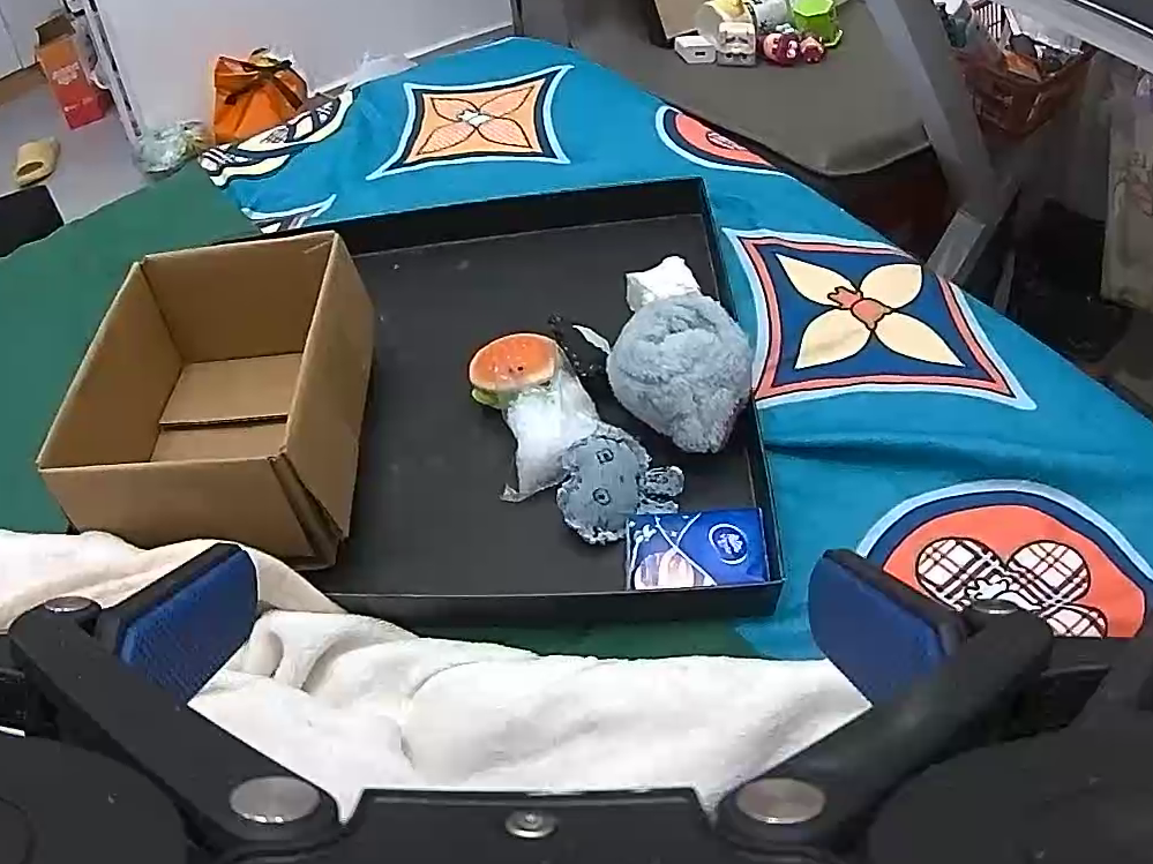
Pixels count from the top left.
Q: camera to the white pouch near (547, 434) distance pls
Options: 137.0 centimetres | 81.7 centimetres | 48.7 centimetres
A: 48.7 centimetres
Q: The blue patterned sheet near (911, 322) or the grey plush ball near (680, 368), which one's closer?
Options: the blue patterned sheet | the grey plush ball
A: the grey plush ball
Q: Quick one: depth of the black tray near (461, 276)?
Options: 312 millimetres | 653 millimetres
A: 653 millimetres
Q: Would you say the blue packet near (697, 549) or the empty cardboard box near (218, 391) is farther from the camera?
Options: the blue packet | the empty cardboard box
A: the empty cardboard box
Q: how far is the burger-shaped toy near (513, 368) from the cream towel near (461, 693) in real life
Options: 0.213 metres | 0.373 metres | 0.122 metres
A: 0.213 metres
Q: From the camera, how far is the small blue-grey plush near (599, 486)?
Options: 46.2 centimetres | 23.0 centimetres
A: 46.2 centimetres
